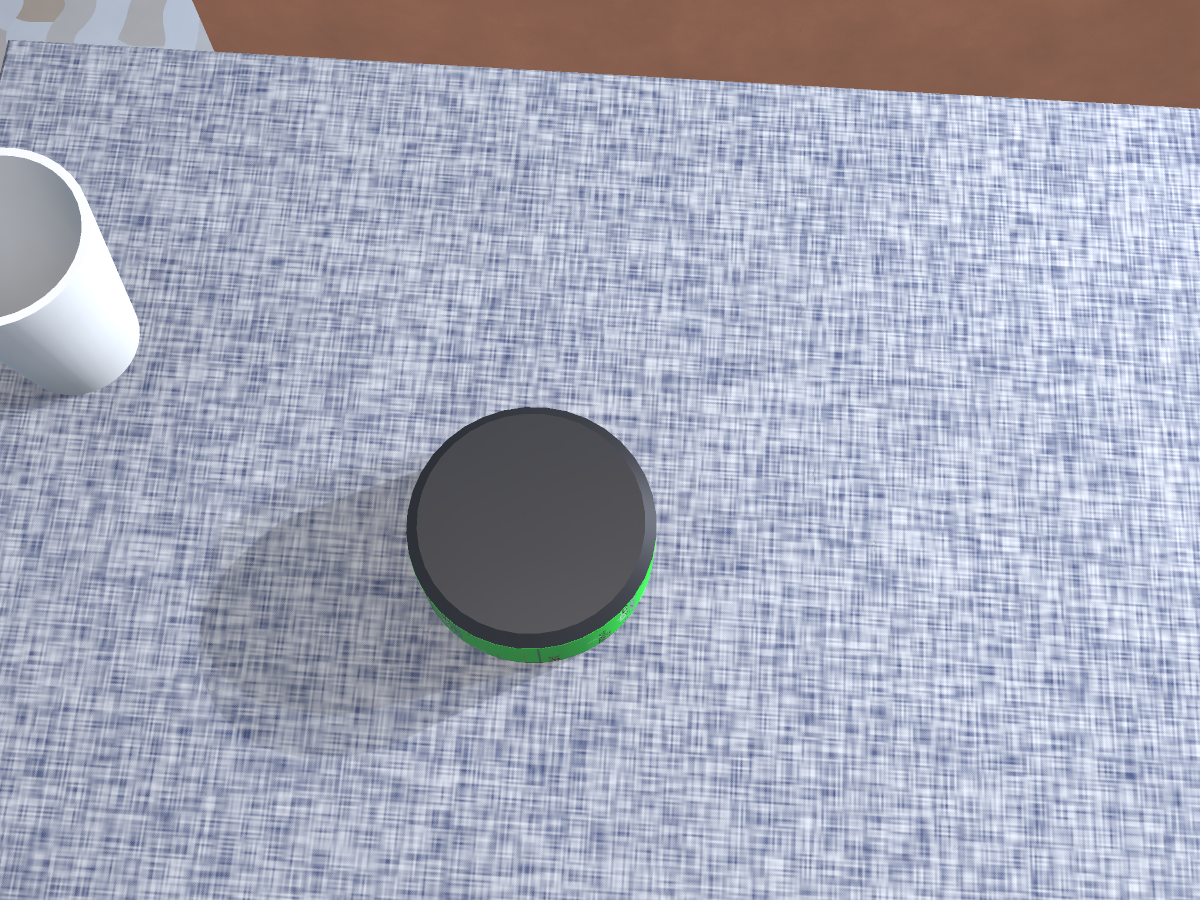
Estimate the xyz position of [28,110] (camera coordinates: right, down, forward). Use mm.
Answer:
(-230, -137, 561)

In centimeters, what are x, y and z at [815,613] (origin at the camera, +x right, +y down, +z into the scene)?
(7.6, 5.8, 49.4)

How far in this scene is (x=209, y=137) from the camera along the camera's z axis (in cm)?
55.7

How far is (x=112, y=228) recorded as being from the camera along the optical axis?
0.543 metres

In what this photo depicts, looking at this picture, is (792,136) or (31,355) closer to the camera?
(31,355)

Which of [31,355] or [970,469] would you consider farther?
[970,469]

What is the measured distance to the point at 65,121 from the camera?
55.9cm

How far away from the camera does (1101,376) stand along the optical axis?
0.524m

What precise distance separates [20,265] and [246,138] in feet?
0.336

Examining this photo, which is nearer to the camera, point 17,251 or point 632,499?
point 632,499

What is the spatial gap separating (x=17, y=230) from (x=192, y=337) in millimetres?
72

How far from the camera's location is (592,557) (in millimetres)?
465

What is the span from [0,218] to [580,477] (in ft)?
0.729

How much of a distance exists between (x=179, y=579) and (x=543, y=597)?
137mm

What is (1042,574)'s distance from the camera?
49.9 centimetres

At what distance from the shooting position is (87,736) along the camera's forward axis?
0.480 metres

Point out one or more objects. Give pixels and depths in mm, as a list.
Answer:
- can (532, 534): 467 mm

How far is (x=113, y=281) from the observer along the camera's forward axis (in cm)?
48.4
